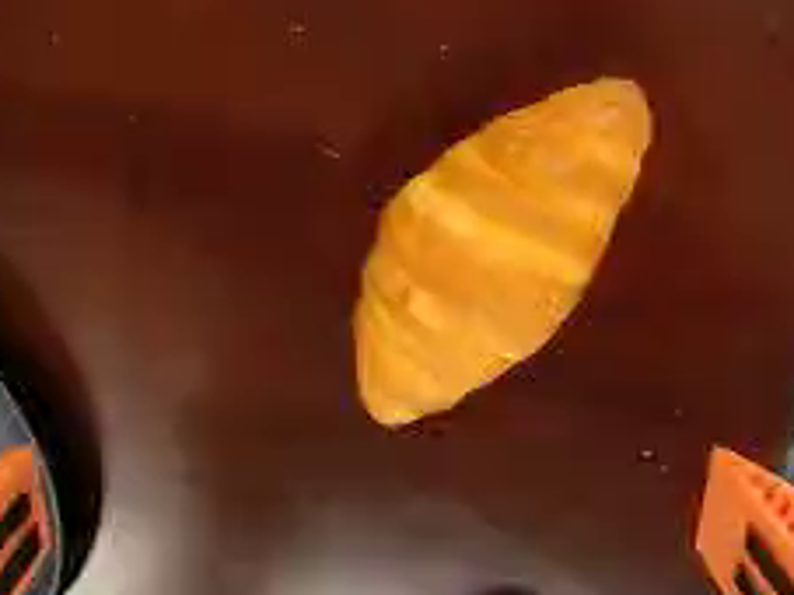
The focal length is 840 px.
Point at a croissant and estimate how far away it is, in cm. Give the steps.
Location: (491, 243)
Endpoints: (358, 361), (649, 119)
Span in pixels = √((649 − 358)² + (361 − 119)²) = 378 px
Actual span ≈ 12.1 cm
Distance from the camera = focal length × actual span / span in pixels = 840 × 12.1 / 378 = 26.9 cm
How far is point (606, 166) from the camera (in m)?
0.250
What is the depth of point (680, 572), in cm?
32.7
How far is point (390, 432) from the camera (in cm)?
33.2
